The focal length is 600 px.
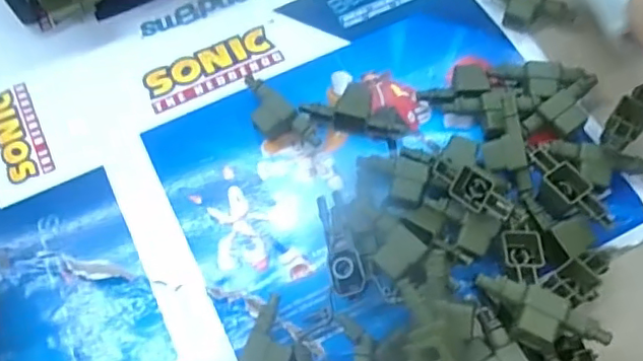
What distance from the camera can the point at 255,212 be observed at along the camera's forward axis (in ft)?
1.23

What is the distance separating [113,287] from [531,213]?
0.25m

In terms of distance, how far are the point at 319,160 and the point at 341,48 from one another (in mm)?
93

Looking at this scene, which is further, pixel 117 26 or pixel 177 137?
pixel 117 26

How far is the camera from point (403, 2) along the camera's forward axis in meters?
0.45

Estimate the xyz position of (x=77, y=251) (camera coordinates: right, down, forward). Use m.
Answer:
(-0.148, 0.044, 0.364)

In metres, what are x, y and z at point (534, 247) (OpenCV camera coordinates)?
(0.118, 0.038, 0.331)

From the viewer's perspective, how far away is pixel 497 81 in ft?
1.32

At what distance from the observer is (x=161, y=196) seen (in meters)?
0.38

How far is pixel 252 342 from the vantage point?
1.033 ft

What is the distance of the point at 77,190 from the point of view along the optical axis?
1.258 feet

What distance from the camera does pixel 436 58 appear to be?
1.389 feet

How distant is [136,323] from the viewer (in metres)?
0.34

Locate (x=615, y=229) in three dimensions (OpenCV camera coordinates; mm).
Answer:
(178, 30, 362)

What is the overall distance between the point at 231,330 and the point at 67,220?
0.13 meters

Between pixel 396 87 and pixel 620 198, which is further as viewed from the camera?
pixel 396 87

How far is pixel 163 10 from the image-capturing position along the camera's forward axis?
452mm

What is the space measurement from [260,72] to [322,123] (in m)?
0.06

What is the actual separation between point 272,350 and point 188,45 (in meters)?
0.23

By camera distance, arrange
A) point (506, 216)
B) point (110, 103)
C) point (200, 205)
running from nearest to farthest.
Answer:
point (506, 216) → point (200, 205) → point (110, 103)

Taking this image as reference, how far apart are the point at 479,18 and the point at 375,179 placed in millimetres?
158

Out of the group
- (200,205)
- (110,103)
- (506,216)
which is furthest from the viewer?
(110,103)
